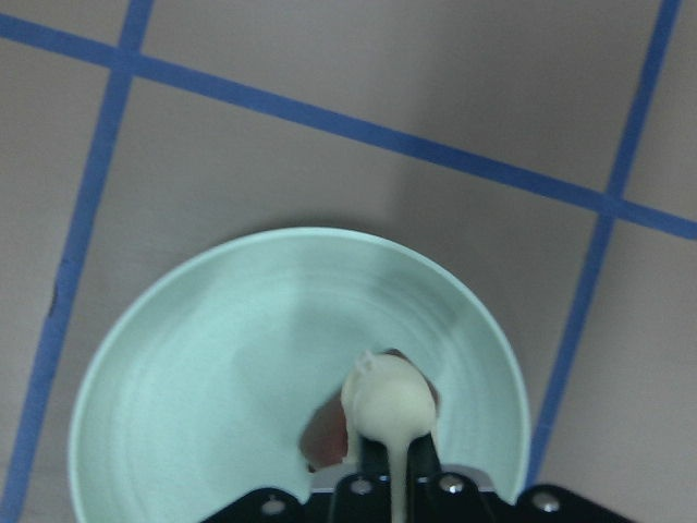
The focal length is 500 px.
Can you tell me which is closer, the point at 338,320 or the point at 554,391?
the point at 338,320

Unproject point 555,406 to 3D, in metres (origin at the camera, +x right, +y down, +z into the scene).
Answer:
(0.105, 0.076, 0.261)

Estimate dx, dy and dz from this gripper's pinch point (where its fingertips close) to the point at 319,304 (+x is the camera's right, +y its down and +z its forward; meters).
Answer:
(-0.028, -0.038, 0.075)

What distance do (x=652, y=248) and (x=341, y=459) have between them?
190 mm

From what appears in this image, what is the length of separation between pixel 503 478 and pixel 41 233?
0.240m

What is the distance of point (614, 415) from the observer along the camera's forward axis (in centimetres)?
26.5

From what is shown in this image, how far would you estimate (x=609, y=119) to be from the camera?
252 mm

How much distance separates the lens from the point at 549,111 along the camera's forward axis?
24.8 centimetres

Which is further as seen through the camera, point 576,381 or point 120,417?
point 576,381

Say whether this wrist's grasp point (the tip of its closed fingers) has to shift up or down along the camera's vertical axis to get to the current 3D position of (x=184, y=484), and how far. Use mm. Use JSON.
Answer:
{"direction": "down", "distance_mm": 46}

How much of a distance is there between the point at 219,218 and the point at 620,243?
20.0 centimetres

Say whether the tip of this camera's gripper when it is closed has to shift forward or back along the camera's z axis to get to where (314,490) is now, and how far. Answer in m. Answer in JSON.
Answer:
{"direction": "back", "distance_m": 0.041}

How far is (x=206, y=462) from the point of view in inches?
9.28

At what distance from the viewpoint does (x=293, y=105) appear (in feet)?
0.761

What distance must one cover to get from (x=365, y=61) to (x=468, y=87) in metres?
0.051

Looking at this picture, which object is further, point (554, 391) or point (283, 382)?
point (554, 391)

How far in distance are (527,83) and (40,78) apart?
0.730 feet

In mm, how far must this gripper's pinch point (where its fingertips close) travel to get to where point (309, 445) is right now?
65

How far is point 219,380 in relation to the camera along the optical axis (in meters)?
0.233

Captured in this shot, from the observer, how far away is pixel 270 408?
0.238 meters

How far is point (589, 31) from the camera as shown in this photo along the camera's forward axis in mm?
247

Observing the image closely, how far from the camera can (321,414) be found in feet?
0.734

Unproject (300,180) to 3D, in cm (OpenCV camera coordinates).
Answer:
(-2.5, -3.7, 23.5)

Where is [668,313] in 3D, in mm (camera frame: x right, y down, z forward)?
(166, 28, 264)

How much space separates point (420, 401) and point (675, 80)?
220 millimetres
